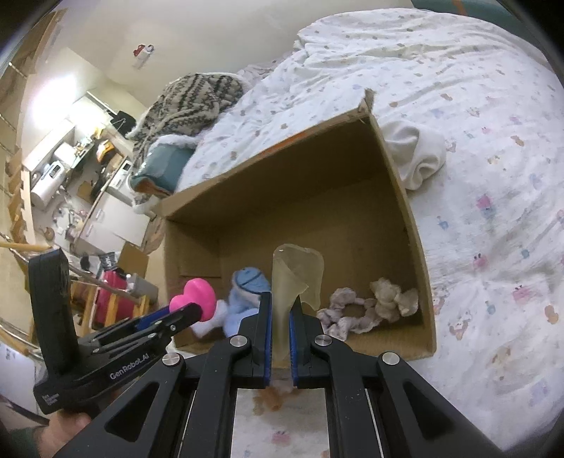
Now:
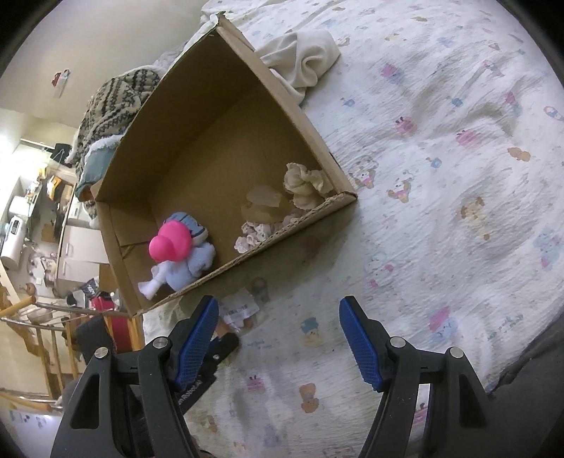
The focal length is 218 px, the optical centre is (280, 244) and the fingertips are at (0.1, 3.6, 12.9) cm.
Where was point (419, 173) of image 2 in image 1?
[476, 315]
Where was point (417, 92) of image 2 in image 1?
[500, 235]
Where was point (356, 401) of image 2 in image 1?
out of view
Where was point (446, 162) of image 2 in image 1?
[499, 312]
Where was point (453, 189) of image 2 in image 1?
[495, 340]
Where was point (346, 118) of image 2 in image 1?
[438, 241]
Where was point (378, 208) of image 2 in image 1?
[439, 338]
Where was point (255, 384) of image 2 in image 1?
[281, 437]
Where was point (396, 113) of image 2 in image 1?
[477, 249]
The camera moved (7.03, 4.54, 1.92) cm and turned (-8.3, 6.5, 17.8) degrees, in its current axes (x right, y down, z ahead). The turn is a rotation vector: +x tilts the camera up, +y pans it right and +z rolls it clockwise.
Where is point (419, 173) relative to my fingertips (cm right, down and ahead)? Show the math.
In image 1: (476, 315)
Lens distortion: too large to triangulate
Depth by eye: about 14.1 cm
Right of the camera: about 11.1 cm
Down from the camera: about -5.7 cm
From the fingertips = (right, down, depth) - fingertips = (11.1, -5.7, 14.1) - (0.1, 3.6, 12.9) = (11.0, -9.3, 1.2) cm
Would the fingertips close on that exact spot? no
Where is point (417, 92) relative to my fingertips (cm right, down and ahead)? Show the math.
In image 1: (500, 235)
Lens distortion: too large to triangulate
Depth by eye: about 14.0 cm
Right of the camera: about 13.4 cm
Down from the camera: about -14.8 cm
From the fingertips = (right, down, depth) - fingertips = (13.4, -14.8, 14.0) - (0.1, 3.6, 12.9) = (13.3, -18.4, 1.1) cm
Would the fingertips close on that exact spot? no
